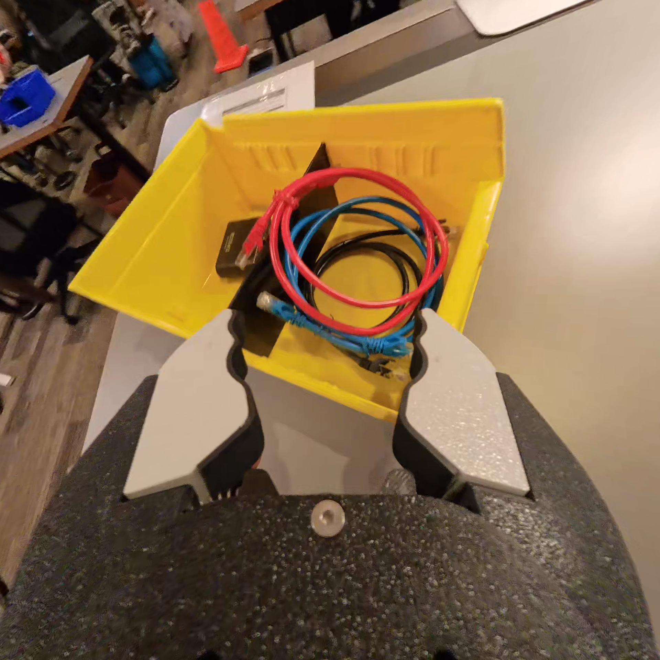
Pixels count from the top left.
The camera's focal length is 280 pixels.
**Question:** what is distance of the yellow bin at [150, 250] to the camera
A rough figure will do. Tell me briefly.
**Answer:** 0.26 m from the camera.

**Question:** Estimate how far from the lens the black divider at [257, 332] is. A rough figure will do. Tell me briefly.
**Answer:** 0.24 m, roughly.

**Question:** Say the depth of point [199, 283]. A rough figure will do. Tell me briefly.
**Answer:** 0.32 m, roughly.

